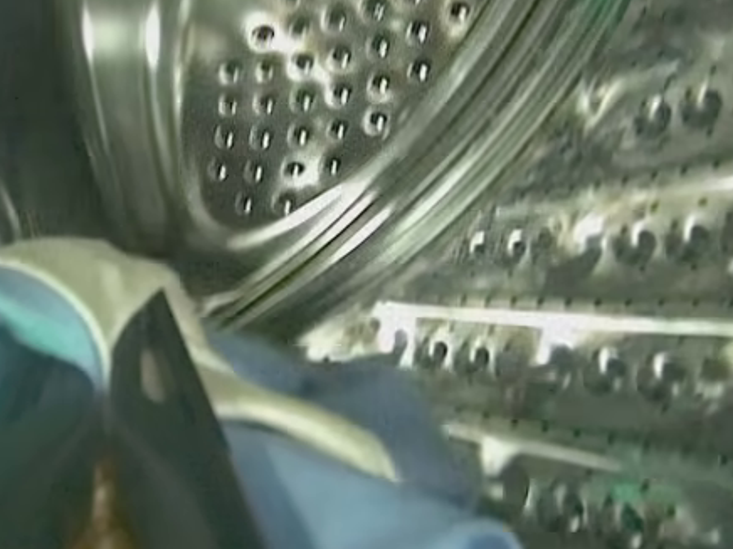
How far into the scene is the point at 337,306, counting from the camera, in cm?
about 36.8 cm
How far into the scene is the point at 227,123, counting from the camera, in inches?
about 13.4 in
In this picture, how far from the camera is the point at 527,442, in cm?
about 29.6 cm
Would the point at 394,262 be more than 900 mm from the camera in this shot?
no
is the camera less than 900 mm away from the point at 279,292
yes
